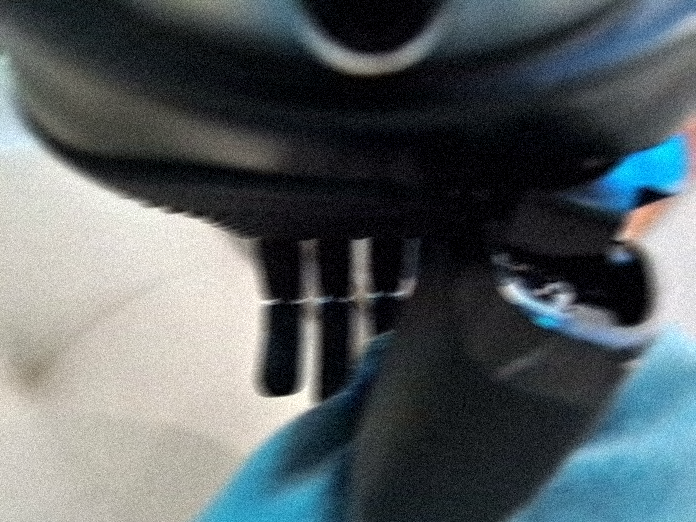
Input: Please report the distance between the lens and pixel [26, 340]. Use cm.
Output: About 25.9 cm
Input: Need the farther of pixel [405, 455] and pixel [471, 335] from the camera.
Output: Pixel [405, 455]
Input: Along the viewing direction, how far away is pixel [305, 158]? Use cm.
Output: About 5.7 cm
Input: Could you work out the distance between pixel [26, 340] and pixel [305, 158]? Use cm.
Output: About 33.6 cm
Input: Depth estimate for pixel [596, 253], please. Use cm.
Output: About 6.2 cm
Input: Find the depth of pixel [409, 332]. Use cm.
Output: About 7.9 cm
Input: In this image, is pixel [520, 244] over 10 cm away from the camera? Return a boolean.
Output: False
